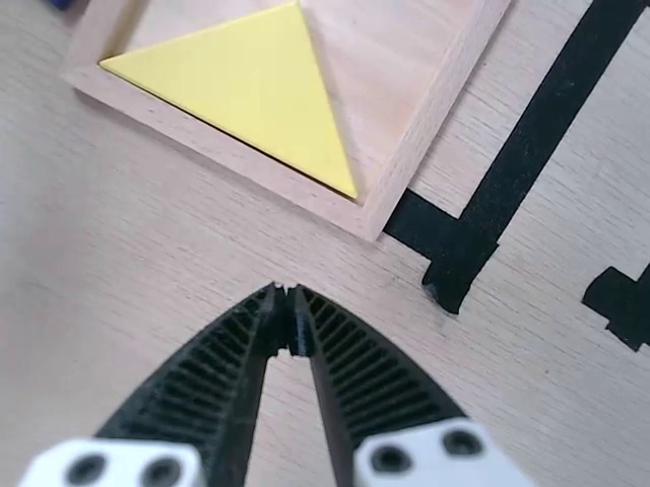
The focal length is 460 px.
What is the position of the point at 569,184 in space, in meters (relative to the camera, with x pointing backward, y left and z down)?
(-0.178, -0.096, -0.021)

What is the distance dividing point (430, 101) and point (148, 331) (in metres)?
0.137

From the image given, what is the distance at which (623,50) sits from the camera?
0.561ft

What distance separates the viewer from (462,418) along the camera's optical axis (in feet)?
0.275

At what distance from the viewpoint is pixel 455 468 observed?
0.238 ft

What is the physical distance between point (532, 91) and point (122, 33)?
0.147m

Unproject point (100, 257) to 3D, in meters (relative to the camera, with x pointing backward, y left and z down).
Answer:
(-0.173, 0.082, 0.007)

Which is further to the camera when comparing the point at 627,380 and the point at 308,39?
the point at 627,380

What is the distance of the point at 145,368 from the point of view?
181 millimetres

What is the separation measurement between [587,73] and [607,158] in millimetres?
33

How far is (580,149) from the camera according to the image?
6.93 inches

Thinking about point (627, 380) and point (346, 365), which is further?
point (627, 380)

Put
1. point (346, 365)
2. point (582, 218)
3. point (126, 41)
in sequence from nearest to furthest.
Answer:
point (346, 365) → point (126, 41) → point (582, 218)

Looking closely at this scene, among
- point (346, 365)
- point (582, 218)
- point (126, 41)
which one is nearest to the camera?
point (346, 365)

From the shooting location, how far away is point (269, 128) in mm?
164

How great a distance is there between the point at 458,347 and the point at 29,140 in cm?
17.9

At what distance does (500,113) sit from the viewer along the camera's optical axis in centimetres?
17.2

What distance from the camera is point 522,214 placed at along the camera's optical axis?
0.586 feet

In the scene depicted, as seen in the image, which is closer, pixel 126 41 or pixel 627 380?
pixel 126 41

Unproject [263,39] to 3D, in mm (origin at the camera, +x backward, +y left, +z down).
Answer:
(-162, 19, -70)

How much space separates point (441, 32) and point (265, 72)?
64 millimetres

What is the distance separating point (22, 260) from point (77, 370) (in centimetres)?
4.7

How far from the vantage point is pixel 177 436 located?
3.18 inches
